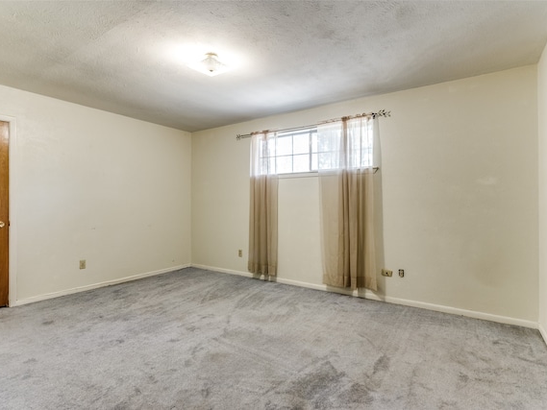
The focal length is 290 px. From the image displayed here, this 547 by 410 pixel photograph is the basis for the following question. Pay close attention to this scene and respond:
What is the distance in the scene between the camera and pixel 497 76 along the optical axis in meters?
2.78

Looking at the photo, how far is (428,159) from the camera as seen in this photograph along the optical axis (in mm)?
3132

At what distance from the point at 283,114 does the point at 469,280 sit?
315 centimetres

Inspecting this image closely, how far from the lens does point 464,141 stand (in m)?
2.93

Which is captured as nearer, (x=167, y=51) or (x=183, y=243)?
(x=167, y=51)

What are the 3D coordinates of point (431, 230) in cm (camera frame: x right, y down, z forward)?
(174, 29, 311)

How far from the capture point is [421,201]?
3.17 metres

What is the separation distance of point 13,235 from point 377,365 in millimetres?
4014

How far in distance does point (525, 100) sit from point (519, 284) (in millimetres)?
1768

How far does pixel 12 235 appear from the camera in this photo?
3320mm

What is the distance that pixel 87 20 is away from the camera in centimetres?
208

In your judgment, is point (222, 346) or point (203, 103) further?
point (203, 103)

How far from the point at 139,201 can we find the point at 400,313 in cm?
402

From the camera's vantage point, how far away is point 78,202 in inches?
153

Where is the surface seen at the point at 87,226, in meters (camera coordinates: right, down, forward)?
(-2.56, 0.29, 3.99)

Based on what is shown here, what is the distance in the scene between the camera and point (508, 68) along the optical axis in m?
2.72

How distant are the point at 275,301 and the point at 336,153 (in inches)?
79.6

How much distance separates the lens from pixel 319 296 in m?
3.63

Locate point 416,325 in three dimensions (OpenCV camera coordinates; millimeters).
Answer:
(1379, 1156, 2711)

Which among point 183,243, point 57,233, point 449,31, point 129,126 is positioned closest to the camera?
point 449,31

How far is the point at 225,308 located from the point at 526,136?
3504mm

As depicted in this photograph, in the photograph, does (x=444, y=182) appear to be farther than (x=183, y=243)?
No

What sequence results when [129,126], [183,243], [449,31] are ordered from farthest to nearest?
1. [183,243]
2. [129,126]
3. [449,31]
